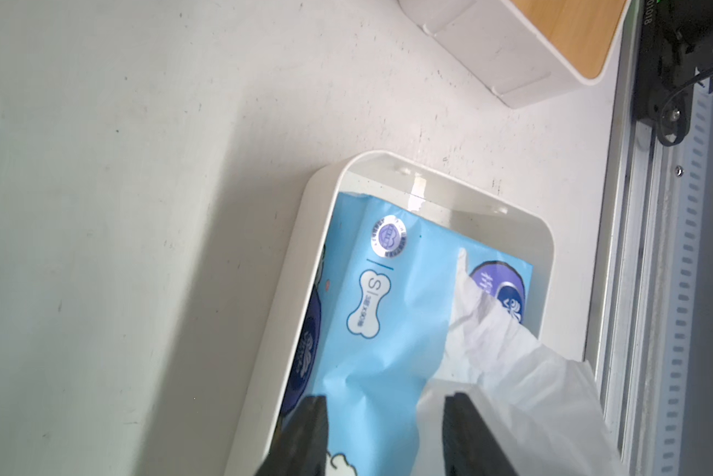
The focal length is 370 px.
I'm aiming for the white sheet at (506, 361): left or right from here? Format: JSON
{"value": "right"}
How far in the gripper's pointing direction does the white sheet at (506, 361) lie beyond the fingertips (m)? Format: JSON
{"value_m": 0.048}
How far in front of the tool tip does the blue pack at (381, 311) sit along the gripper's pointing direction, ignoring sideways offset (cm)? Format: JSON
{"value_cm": 4.5}
